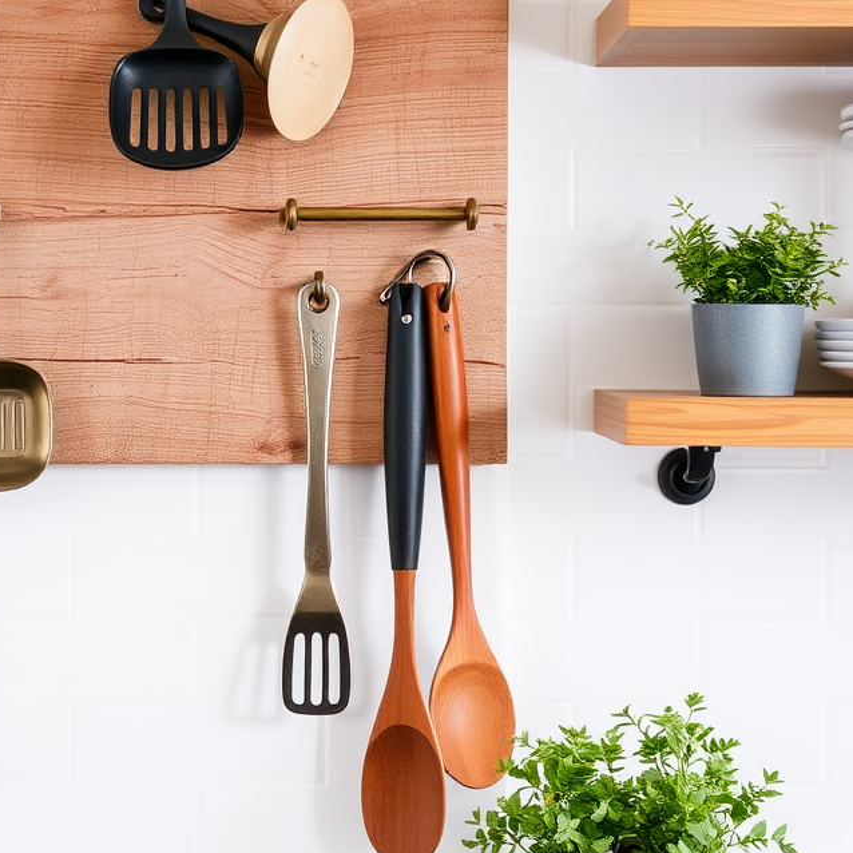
**Question:** Check: the black slotted spatula at pixel (175, 66) nearer than 250cm to camera?
**Answer:** Yep.

**Question:** How far does the hanging spatula at pixel (317, 595) lie from the point of view of this shot? Answer in a sentence.
**Answer:** In camera coordinates, the hanging spatula at pixel (317, 595) has a depth of 128cm.

**Question:** Are the camera and the spot at (68, 484) less than 250cm apart?
**Answer:** Yep.

**Question:** Distance of the black slotted spatula at pixel (175, 66) relative to the hanging spatula at pixel (317, 595)? Answer in a sentence.
**Answer:** Going straight from the hanging spatula at pixel (317, 595) to the black slotted spatula at pixel (175, 66) covers 31cm.

**Question:** Estimate the distance from the camera to the spot at (88, 812). Tell me briefly.
**Answer:** The spot at (88, 812) appears at a camera distance of 130cm.

**Question:** What's the distance to the spot at (475, 221) from the camera position? Use a full sentence.
**Answer:** The distance between the camera and the spot at (475, 221) comes out to 127cm.

**Question:** Measure the straight-line distance from the spot at (475, 221) to the spot at (68, 484). Answer in a sentence.
**Answer:** distance from the spot at (475, 221) to the spot at (68, 484) is roughly 28cm

